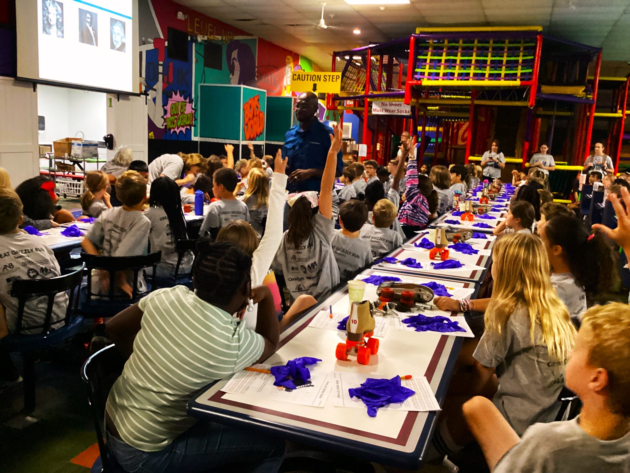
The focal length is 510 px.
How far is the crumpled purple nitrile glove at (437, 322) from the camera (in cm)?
235.2
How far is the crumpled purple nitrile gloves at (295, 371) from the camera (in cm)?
174.6
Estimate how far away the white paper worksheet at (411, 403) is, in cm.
166.5
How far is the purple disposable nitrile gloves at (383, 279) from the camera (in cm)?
303.7
